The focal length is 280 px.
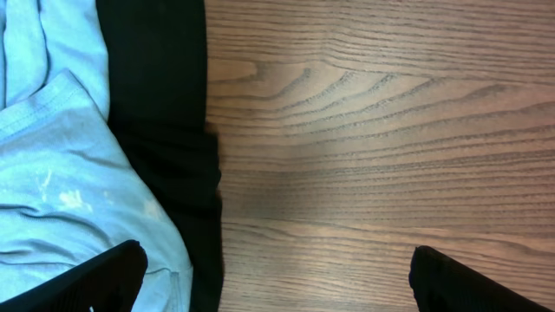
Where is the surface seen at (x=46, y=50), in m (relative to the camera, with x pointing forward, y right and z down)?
(0.195, -0.162, -0.074)

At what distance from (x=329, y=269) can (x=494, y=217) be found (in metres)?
0.142

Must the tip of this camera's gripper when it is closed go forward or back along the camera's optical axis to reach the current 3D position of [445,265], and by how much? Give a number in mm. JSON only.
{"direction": "back", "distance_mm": 18}

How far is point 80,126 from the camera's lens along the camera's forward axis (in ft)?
0.629

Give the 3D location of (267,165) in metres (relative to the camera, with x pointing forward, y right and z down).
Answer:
(0.223, -0.009, 0.007)

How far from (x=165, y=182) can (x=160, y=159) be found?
18 millimetres

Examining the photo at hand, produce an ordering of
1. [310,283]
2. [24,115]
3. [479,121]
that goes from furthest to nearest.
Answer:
1. [310,283]
2. [479,121]
3. [24,115]

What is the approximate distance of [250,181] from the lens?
8.89 inches

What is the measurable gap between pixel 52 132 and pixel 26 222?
6.9cm

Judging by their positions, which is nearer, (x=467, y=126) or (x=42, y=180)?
(x=42, y=180)

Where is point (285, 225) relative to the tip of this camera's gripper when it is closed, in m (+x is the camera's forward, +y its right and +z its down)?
(0.137, 0.007, 0.023)

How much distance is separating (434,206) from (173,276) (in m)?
0.219

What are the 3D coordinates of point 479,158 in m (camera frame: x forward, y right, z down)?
(0.219, 0.158, 0.001)

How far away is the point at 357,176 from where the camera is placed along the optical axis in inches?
8.81

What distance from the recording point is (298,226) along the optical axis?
232 millimetres

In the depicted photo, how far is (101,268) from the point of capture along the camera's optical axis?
0.239 ft

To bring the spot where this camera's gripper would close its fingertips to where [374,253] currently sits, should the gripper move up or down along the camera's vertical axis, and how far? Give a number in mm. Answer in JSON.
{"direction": "down", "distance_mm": 47}

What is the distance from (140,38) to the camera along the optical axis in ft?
0.646

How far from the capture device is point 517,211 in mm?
227

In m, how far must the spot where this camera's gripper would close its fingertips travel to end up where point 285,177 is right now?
0.131

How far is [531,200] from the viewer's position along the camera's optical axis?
0.737 feet

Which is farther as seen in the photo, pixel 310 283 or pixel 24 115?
pixel 310 283

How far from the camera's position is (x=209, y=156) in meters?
0.214

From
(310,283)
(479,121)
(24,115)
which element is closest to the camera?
(24,115)

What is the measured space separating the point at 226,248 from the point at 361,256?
113mm

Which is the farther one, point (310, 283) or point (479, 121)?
point (310, 283)

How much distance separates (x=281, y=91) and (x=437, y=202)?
15.4 centimetres
